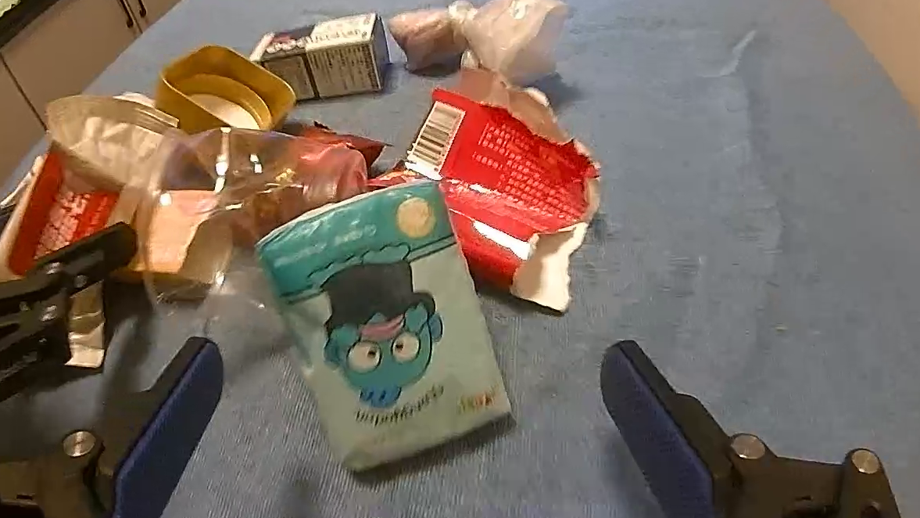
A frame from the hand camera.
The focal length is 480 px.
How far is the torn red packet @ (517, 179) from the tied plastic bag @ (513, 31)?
The distance is about 0.077 m.
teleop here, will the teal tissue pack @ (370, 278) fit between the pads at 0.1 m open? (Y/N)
Y
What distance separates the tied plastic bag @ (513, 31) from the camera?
That's 0.217 m.
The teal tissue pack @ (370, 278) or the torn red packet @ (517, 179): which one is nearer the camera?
The teal tissue pack is closest.
